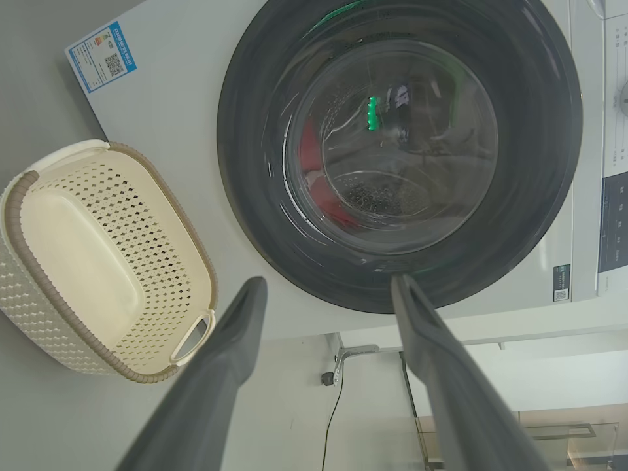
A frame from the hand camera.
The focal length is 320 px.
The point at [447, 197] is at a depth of 44 cm.
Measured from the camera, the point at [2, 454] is 34 cm away.
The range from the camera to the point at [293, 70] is 40 cm.
